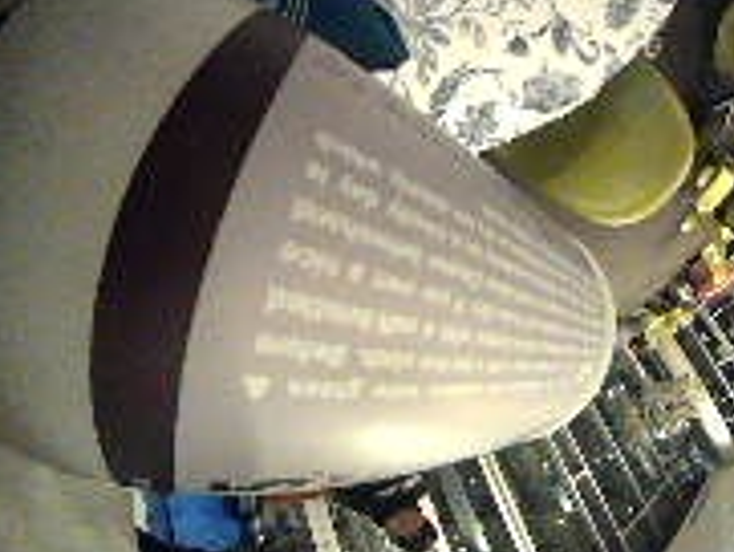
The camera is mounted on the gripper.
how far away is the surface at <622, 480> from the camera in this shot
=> 290.3 cm
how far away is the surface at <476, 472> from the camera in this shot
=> 301.9 cm
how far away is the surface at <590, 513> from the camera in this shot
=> 270.9 cm
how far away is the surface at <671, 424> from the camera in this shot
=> 275.2 cm
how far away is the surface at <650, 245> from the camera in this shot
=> 214.8 cm
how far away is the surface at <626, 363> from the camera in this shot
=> 353.9 cm
